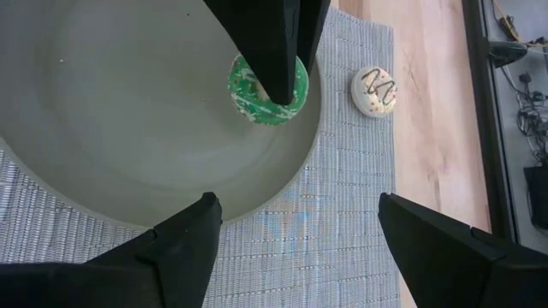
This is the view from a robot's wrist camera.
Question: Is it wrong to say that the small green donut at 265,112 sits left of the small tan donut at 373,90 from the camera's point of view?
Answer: no

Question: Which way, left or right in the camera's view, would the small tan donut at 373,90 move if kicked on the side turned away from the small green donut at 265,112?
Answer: left

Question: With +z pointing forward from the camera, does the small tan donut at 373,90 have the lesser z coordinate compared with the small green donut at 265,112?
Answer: no

